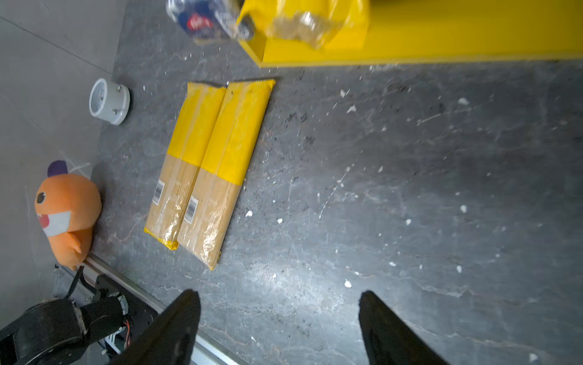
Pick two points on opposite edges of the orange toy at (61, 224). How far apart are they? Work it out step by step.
True span ~ 16.6 cm
Opposite edges: (54, 253), (76, 174)
Span in pixels = sqrt((76 - 54)**2 + (253 - 174)**2) = 82 px
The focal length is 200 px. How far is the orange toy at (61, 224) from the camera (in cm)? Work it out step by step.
Distance = focal length * true span / span in pixels = 200 * 16.6 / 82 = 40.5 cm
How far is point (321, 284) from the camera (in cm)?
25.8
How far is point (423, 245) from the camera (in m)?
0.22
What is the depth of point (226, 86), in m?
0.35
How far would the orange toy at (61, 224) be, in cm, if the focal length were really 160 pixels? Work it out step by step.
Distance = focal length * true span / span in pixels = 160 * 16.6 / 82 = 32.4 cm
